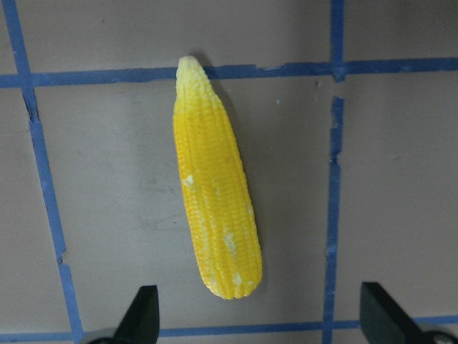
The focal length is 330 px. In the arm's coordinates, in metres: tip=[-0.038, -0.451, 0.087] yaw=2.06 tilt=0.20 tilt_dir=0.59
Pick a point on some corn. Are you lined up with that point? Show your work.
Corn: at (218, 207)
Where the gripper would land: (244, 213)
Gap right in the image ≈ -0.020 m
Gap up in the image ≈ 0.006 m
Image right, in the arm's axes = (cos(yaw), sin(yaw)) = (cos(2.06), sin(2.06)) = (-0.470, 0.883)
Image up, in the arm's axes = (-sin(yaw), cos(yaw)) = (-0.883, -0.470)
Move = gap right × image right + gap up × image up = -0.020 × (-0.470, 0.883) + 0.006 × (-0.883, -0.470) = (0.004, -0.020) m
New position = tip + move = (-0.038, -0.451) + (0.004, -0.020) = (-0.034, -0.471) m
Distance to move = √(0.004² + (-0.020)²) = 0.02040 m
Lined up (within 0.02 m)? 0.02040 ≥ 0.02, so no
